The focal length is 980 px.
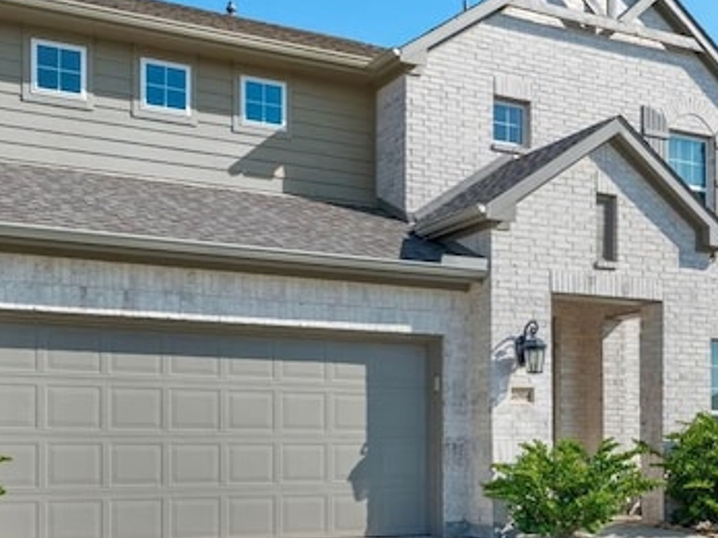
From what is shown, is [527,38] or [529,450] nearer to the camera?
[529,450]

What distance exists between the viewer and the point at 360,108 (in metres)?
14.2

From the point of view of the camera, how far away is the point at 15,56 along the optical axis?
12080 millimetres

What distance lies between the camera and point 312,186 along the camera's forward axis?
13.7 m

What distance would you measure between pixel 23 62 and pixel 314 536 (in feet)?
22.3

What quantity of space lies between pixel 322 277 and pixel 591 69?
619 cm

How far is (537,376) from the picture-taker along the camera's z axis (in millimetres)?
11995

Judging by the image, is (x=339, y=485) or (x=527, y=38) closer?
(x=339, y=485)

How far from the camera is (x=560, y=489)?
10672 mm

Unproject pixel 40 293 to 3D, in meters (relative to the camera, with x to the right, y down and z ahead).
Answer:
(-3.25, 0.25, 9.92)

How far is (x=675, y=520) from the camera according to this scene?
42.0 ft

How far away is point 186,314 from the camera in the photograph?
10.6 m

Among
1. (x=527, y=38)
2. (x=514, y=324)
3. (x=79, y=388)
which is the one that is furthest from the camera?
(x=527, y=38)

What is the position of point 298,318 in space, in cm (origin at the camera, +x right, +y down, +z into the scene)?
(-70, 57, 1123)

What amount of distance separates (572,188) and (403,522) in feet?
15.6

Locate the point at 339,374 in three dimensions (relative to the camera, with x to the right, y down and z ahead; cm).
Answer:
(-23, 126, 1161)

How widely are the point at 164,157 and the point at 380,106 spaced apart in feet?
11.0

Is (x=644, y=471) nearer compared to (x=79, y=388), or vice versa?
(x=79, y=388)

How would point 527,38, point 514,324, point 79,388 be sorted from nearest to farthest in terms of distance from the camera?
1. point 79,388
2. point 514,324
3. point 527,38

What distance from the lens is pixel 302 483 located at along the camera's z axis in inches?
442

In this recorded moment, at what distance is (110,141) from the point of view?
1245cm

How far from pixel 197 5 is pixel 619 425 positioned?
31.1ft

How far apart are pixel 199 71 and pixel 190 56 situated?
0.71 feet
